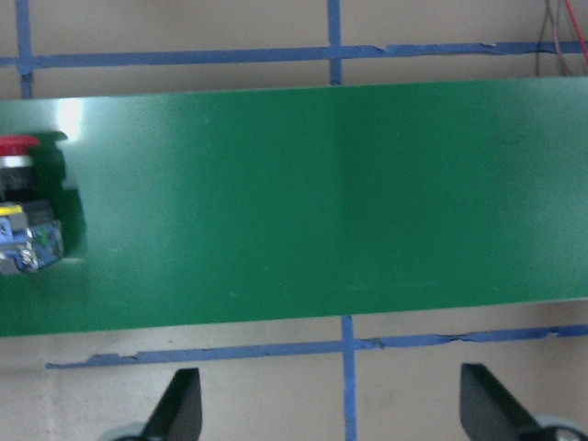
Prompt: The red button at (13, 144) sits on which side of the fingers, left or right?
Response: Left.

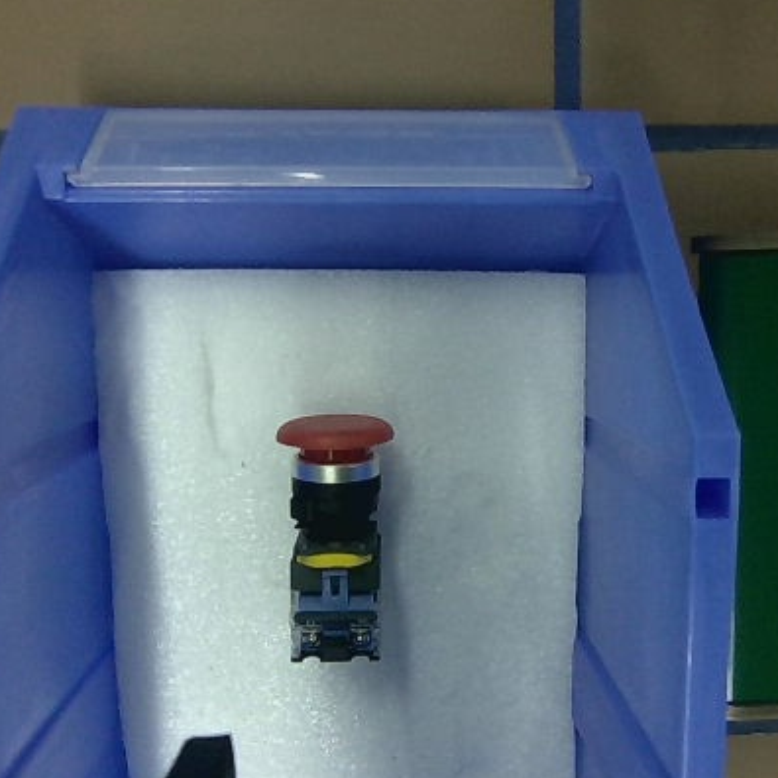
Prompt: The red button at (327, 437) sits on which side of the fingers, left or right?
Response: Left.

